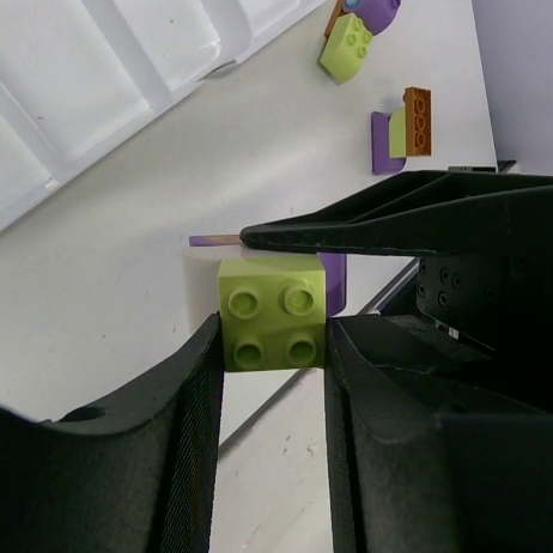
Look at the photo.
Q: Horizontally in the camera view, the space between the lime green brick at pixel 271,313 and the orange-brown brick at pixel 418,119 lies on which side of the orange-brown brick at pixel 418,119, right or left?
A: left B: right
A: A
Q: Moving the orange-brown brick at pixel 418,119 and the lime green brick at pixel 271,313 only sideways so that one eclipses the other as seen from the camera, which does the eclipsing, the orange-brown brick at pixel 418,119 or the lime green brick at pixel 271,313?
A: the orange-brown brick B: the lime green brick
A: B
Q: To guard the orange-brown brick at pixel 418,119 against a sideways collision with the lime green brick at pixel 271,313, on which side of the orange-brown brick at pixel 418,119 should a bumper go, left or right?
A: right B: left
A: B
